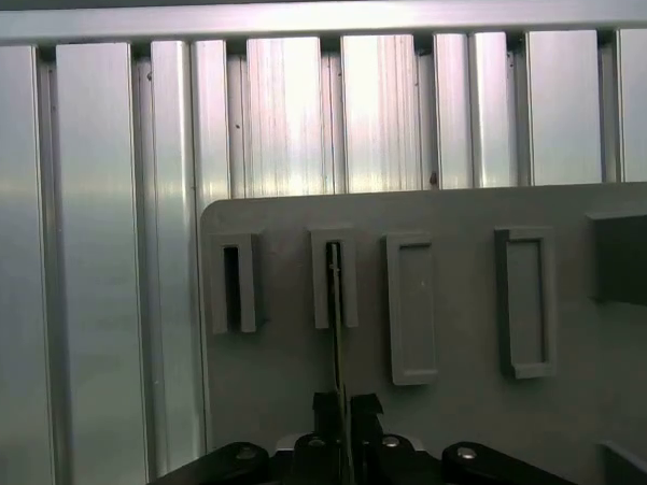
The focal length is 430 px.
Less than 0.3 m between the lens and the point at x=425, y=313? Yes.
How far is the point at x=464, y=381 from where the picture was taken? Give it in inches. 6.8
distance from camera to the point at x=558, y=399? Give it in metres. 0.175
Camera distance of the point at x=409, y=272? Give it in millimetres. 165
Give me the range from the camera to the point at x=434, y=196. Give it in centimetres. 17.3
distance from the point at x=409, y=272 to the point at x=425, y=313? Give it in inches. 0.7
